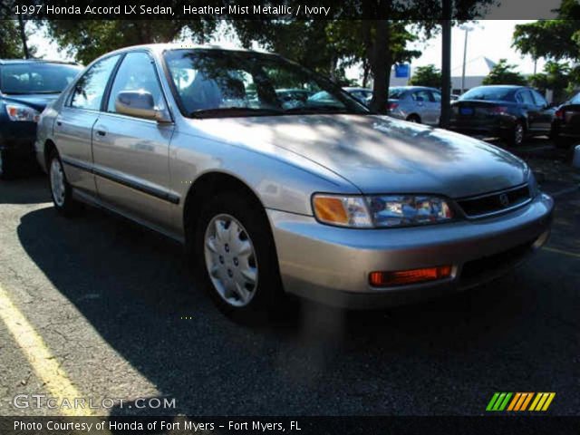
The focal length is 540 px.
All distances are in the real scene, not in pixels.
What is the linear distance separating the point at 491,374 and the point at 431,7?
894cm

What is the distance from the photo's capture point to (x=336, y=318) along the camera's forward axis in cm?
297

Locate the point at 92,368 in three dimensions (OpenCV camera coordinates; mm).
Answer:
(-917, 702, 2500)

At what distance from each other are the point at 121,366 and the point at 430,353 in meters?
1.47

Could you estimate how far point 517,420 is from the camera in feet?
6.98

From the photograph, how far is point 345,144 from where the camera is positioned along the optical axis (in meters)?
2.85

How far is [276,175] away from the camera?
2.54m

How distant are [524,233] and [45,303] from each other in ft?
8.92

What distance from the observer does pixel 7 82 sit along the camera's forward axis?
23.9 feet

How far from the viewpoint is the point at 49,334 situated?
111 inches

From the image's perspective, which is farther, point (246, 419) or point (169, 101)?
point (169, 101)

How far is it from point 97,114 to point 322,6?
659 centimetres

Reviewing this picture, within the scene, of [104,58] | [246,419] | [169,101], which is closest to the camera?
[246,419]

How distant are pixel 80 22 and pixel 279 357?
16039 mm

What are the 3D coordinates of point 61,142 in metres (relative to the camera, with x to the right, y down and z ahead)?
(-2.00, -0.65, 4.70)

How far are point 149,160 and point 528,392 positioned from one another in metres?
2.44

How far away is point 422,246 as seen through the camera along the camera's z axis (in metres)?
2.30

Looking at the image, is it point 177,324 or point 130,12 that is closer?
point 177,324

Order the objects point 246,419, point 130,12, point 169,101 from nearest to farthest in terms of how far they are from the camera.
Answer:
point 246,419 → point 169,101 → point 130,12

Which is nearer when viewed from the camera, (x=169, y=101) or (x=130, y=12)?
(x=169, y=101)

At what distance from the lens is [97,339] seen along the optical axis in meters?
2.77

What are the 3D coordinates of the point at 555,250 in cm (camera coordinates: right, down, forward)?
(207, 26, 418)

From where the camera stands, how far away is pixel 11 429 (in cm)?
209
